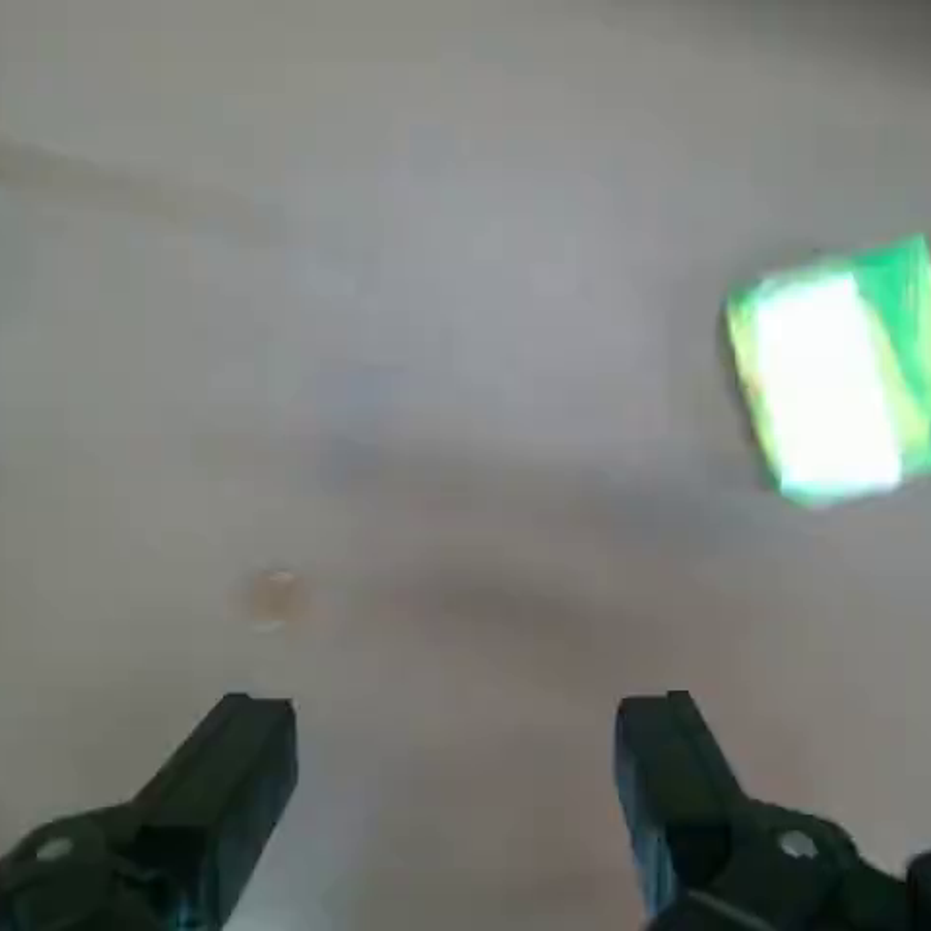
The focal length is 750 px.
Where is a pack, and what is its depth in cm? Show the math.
Position in the image: (846, 369)
Opposite edges: (818, 261), (881, 491)
Span in the image = √((881 − 818)² + (491 − 261)²) = 238 px
True span ≈ 13.2 cm
Depth = focal length × true span / span in the image = 750 × 13.2 / 238 = 41.6 cm
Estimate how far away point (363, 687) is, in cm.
49.0
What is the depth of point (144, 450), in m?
0.469
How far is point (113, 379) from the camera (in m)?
0.463
